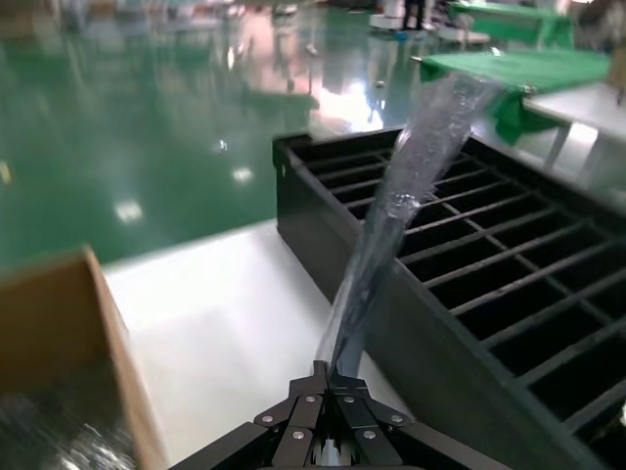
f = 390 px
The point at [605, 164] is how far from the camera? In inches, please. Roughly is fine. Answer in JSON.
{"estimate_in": 61}
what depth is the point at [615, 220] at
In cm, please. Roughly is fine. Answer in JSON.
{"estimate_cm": 45}
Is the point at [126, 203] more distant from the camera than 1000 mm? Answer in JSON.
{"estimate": true}
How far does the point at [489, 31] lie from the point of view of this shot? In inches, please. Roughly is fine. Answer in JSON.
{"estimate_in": 155}
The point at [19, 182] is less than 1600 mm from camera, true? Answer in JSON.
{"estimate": false}
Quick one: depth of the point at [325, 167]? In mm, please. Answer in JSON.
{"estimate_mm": 569}
